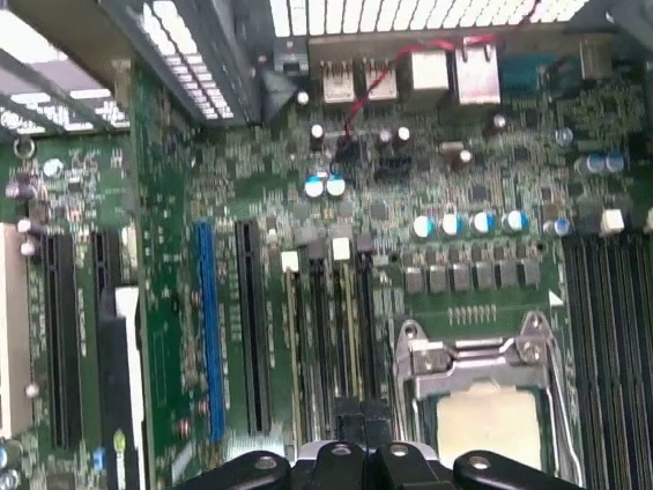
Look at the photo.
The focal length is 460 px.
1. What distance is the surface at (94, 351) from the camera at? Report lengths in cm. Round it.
20 cm
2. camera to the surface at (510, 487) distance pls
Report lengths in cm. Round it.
10 cm
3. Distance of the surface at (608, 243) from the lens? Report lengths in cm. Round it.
20 cm
